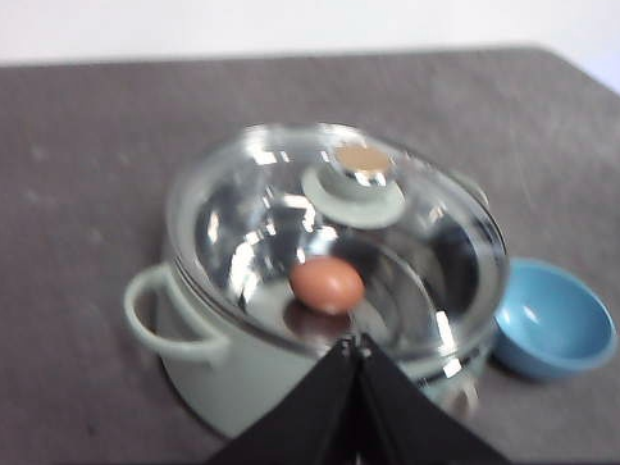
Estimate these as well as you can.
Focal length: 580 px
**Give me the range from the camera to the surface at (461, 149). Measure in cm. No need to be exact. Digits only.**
78

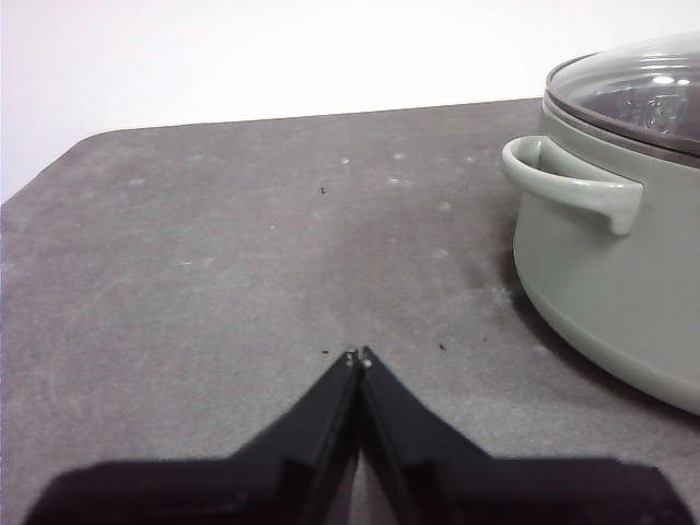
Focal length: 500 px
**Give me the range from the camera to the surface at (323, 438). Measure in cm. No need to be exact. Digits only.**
8

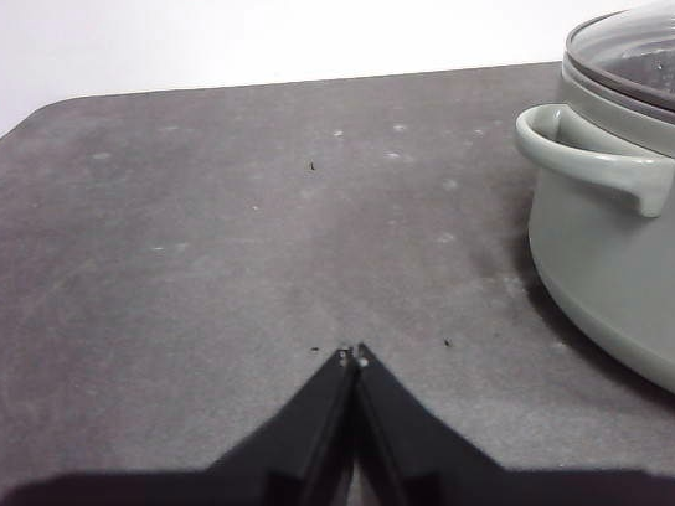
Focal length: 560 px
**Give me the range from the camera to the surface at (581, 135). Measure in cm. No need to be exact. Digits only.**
24

